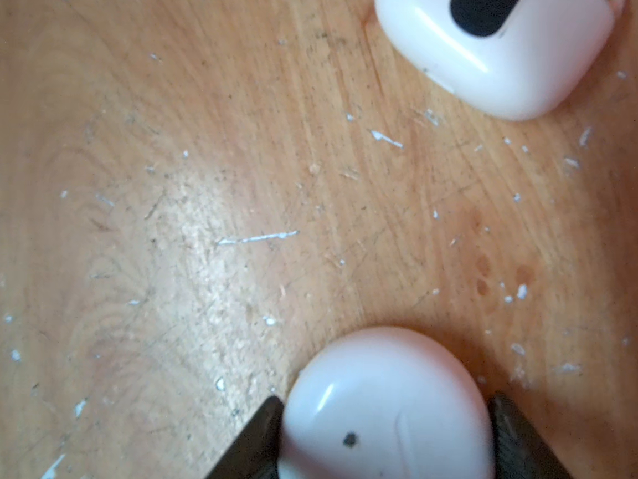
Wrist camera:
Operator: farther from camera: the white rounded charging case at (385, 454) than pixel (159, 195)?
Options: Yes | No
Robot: No
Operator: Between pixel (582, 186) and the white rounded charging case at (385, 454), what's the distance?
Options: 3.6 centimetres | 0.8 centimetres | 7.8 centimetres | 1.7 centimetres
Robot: 7.8 centimetres
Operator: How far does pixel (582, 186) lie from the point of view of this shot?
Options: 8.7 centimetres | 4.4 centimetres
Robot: 8.7 centimetres
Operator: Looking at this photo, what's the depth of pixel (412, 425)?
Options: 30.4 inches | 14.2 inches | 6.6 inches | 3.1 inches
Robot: 3.1 inches
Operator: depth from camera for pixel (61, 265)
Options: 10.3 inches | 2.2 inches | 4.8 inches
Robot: 4.8 inches
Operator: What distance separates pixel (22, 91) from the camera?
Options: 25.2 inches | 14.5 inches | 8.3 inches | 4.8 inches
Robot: 4.8 inches
